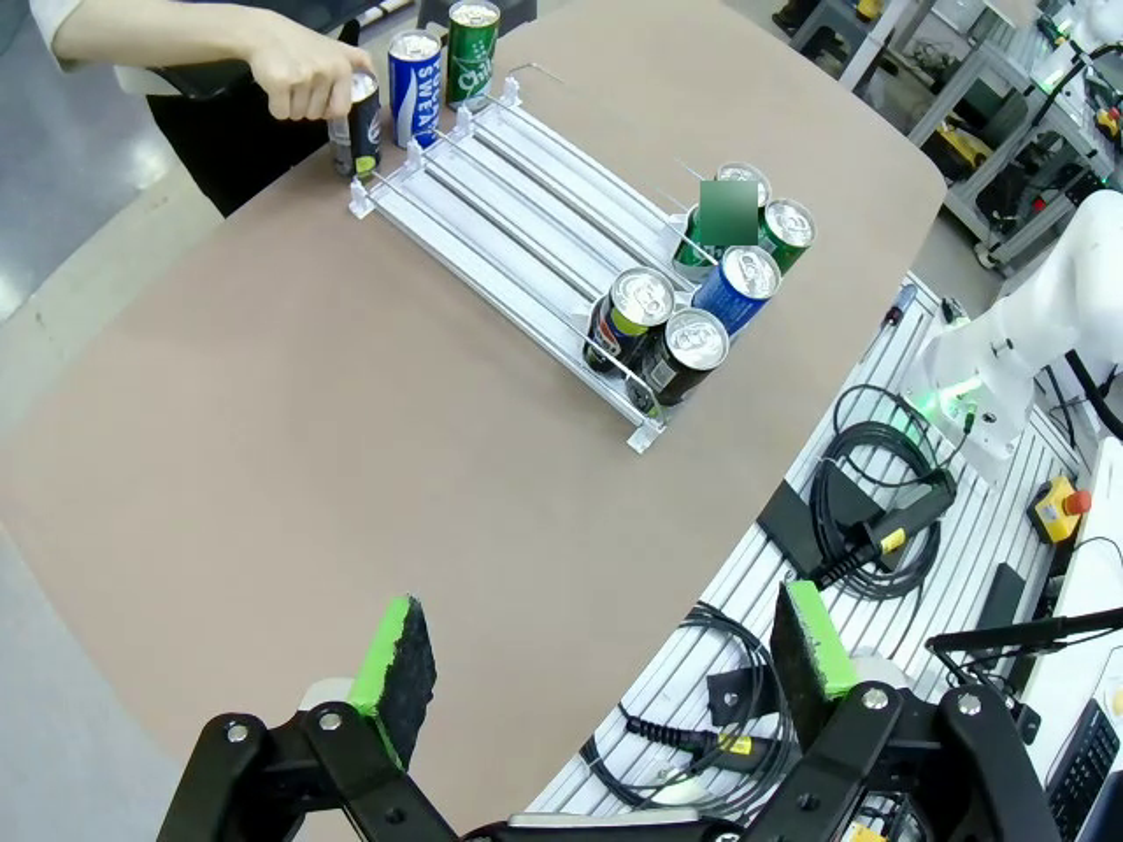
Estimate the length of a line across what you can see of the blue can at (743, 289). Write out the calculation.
Real span ~ 4.9 cm
Endpoints: (715, 267), (763, 305)
Span in the image = sqrt((763 - 715)**2 + (305 - 267)**2) = 61 px
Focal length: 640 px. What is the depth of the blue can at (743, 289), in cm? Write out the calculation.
Distance from the camera = focal length * real span / span in the image = 640 * 4.9 / 61 = 51.4 cm
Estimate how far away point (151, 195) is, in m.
1.536
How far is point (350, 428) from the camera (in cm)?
53.2
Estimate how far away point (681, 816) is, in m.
0.075
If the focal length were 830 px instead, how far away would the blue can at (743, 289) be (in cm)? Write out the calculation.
Distance from the camera = focal length * real span / span in the image = 830 * 4.9 / 61 = 66.7 cm
